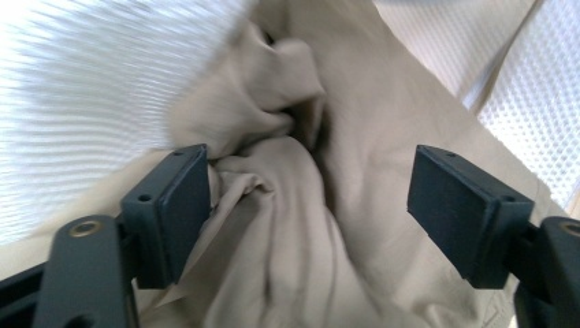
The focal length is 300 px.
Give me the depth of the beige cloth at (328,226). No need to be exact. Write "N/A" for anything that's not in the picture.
approximately 16 centimeters

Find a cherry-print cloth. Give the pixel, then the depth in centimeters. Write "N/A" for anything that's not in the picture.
N/A

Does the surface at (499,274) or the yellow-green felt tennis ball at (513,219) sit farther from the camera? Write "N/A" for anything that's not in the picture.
N/A

